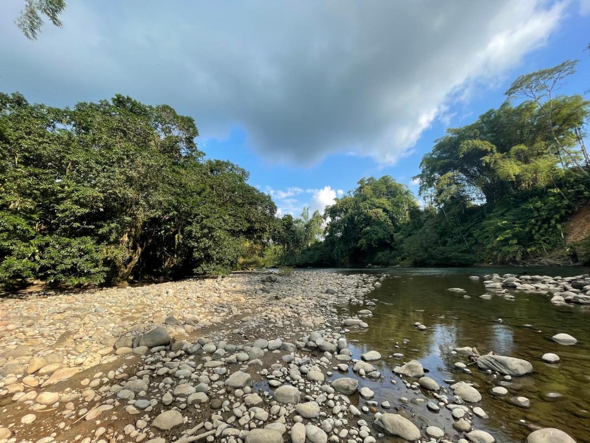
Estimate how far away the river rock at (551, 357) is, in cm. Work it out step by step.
Opposite edges: (541, 357), (560, 359)
Physical span ≈ 30.1 cm
Apparent span = √((560 - 541)² + (359 - 357)²) = 19 px
Focal length ≈ 220 px
Distance = focal length × physical span / apparent span = 220 × 30.1 / 19 = 348.5 cm
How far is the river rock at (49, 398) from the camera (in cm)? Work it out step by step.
Opposite edges: (36, 397), (59, 399)
Physical span ≈ 28.9 cm
Apparent span = √((59 - 36)² + (399 - 397)²) = 23 px
Distance = focal length × physical span / apparent span = 220 × 28.9 / 23 = 276.4 cm
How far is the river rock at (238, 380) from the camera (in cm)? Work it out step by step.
Opposite edges: (224, 381), (251, 381)
Physical span ≈ 39.2 cm
Apparent span = 251 - 224 = 27 px
Distance = focal length × physical span / apparent span = 220 × 39.2 / 27 = 319.4 cm
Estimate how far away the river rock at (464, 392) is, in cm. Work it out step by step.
Opposite edges: (453, 384), (480, 401)
Physical span ≈ 40.3 cm
Apparent span = √((480 - 453)² + (401 - 384)²) = 32 px
Distance = focal length × physical span / apparent span = 220 × 40.3 / 32 = 277.1 cm
